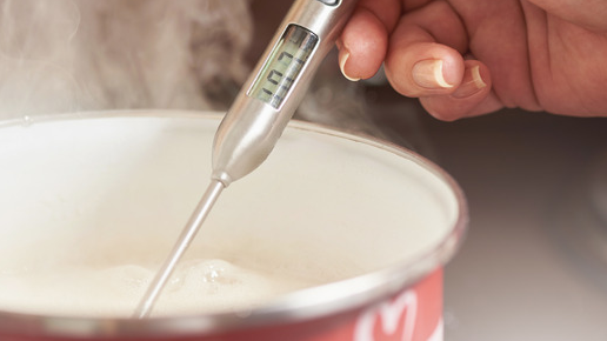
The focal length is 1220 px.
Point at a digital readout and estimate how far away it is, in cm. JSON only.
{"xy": [284, 65], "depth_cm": 40.8}
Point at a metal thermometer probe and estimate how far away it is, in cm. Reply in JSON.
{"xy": [282, 74], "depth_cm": 40.5}
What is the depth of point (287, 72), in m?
0.406
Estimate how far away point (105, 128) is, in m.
0.415
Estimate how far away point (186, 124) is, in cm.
41.3
